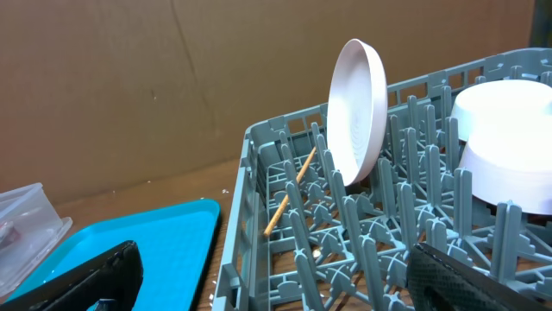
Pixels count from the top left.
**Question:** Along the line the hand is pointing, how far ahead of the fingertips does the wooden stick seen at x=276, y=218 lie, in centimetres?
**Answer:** 21.0 centimetres

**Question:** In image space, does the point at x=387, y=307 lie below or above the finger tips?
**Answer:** below

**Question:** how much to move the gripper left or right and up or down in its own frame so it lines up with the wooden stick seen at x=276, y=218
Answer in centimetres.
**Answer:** 0.2 centimetres right and 14.5 centimetres down

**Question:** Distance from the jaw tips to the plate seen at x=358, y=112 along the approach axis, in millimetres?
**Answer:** 304 millimetres

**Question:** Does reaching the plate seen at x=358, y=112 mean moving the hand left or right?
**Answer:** right

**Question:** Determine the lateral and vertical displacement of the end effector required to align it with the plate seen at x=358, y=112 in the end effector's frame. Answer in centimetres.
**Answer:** 11.5 centimetres right and 3.7 centimetres down

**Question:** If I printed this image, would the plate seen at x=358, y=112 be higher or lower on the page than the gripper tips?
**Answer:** higher

